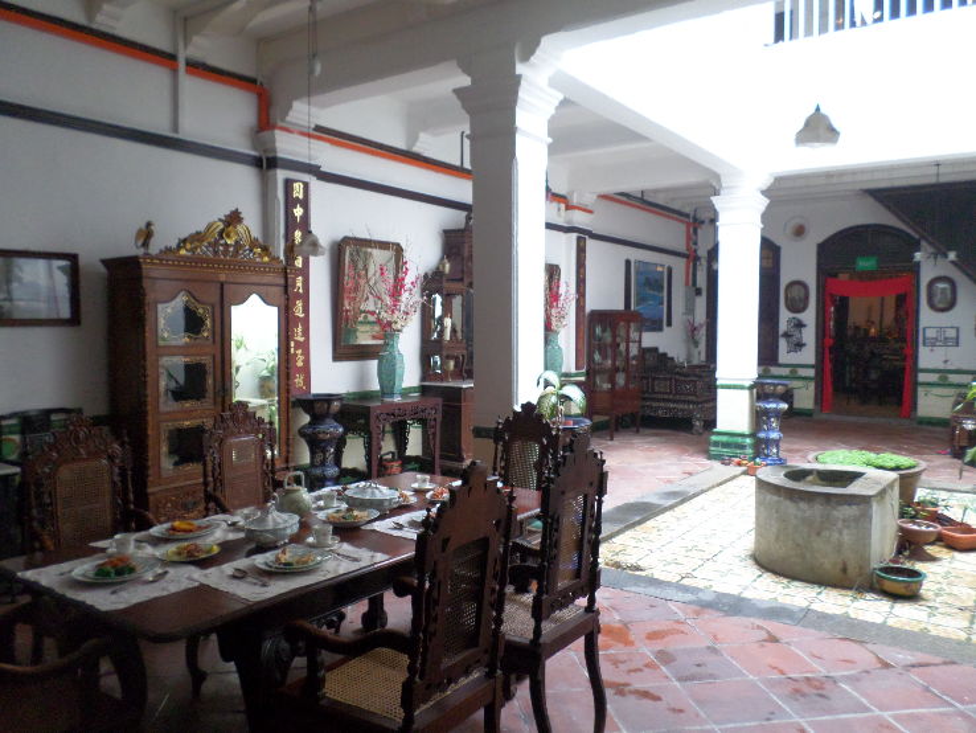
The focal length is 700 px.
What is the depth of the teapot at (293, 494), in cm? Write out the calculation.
Opposite edges: (299, 470), (299, 517)
True span ≈ 19.1 cm
Span in the image = 517 - 470 = 47 px
Depth = focal length · true span / span in the image = 700 · 19.1 / 47 = 284.5 cm
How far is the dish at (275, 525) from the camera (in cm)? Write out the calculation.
Opposite edges: (243, 525), (299, 525)
True span ≈ 19.2 cm
Span in the image = 299 - 243 = 56 px
Depth = focal length · true span / span in the image = 700 · 19.2 / 56 = 240.0 cm
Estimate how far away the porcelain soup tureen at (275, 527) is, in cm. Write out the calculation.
Opposite edges: (243, 525), (299, 525)
True span ≈ 19.1 cm
Span in the image = 299 - 243 = 56 px
Depth = focal length · true span / span in the image = 700 · 19.1 / 56 = 238.8 cm
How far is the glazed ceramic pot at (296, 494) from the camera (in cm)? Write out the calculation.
Opposite edges: (300, 471), (300, 518)
True span ≈ 19.2 cm
Span in the image = 518 - 471 = 47 px
Depth = focal length · true span / span in the image = 700 · 19.2 / 47 = 286.0 cm
